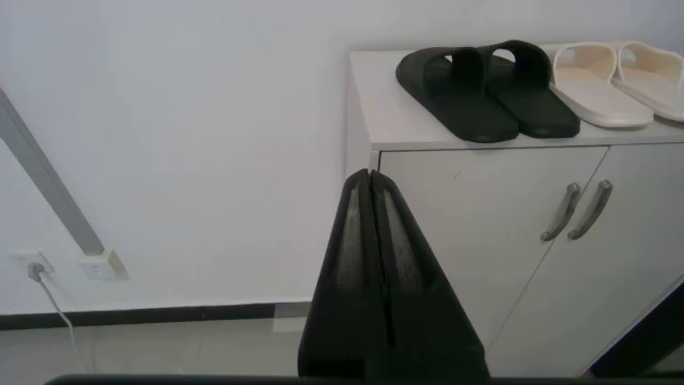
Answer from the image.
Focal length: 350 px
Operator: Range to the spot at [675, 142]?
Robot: 333mm
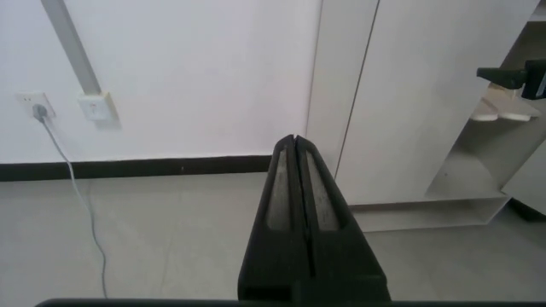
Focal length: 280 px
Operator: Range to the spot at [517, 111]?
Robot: 541mm
